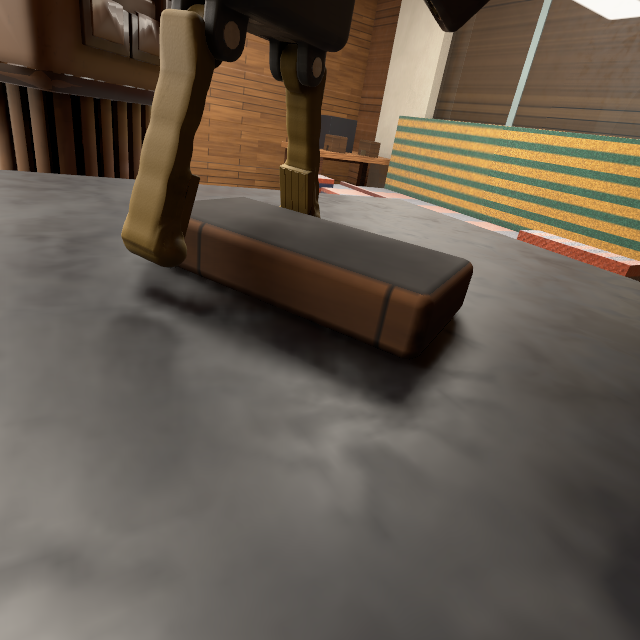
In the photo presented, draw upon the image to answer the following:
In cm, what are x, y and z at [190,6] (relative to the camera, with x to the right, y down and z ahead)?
(-5.0, -12.1, 15.9)

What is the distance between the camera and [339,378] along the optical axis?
0.481ft

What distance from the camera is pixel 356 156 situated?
3.87m

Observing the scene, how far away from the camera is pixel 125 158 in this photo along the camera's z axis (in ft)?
2.42

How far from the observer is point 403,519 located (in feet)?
0.32

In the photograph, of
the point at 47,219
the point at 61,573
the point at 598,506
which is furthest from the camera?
the point at 47,219

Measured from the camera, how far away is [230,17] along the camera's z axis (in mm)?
155

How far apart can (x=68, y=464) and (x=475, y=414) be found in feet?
0.39

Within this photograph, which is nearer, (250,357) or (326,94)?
(250,357)

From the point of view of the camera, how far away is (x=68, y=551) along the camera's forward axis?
7.8 centimetres

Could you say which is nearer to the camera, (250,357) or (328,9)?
(250,357)

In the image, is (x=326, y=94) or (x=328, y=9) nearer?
(x=328, y=9)

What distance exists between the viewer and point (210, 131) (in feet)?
14.01

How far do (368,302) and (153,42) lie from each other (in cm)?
77.0

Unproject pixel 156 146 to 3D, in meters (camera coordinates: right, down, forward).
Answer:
(-0.065, -0.069, 0.164)

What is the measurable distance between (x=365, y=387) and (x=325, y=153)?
152.40 inches

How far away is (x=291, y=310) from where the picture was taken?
0.18m

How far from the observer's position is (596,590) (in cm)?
8.7

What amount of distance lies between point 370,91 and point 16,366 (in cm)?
537.9

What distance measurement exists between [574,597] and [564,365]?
4.73 inches

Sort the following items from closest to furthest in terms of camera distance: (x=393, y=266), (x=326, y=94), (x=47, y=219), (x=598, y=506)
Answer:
(x=598, y=506)
(x=393, y=266)
(x=47, y=219)
(x=326, y=94)

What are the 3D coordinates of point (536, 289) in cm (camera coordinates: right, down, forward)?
(15.2, -2.1, 28.8)

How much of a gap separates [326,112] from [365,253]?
517.9 centimetres
